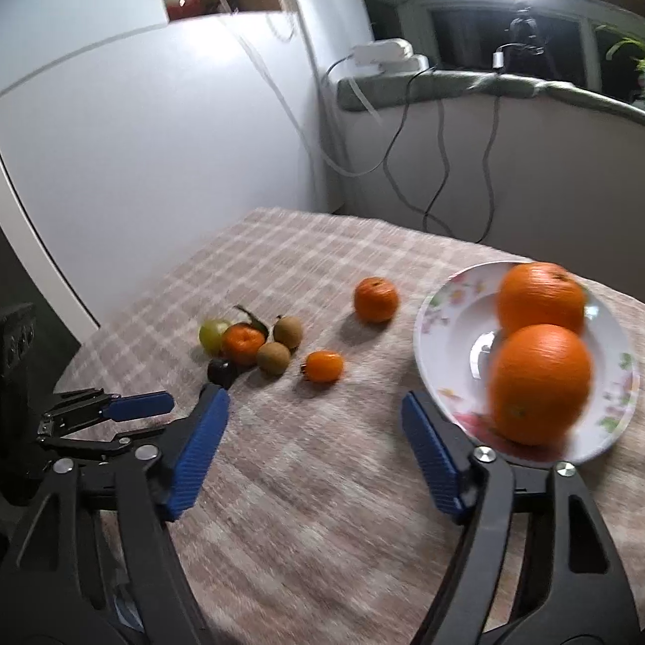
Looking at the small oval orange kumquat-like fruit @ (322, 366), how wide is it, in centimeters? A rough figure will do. Around 3 centimeters.
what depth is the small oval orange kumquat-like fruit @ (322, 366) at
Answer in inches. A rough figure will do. Around 9 inches.
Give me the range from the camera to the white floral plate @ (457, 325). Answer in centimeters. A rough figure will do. Around 21 centimeters.
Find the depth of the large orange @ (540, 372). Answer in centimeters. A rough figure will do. Around 11 centimeters.
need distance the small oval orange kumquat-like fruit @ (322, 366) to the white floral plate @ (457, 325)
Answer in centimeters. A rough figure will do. Around 11 centimeters.
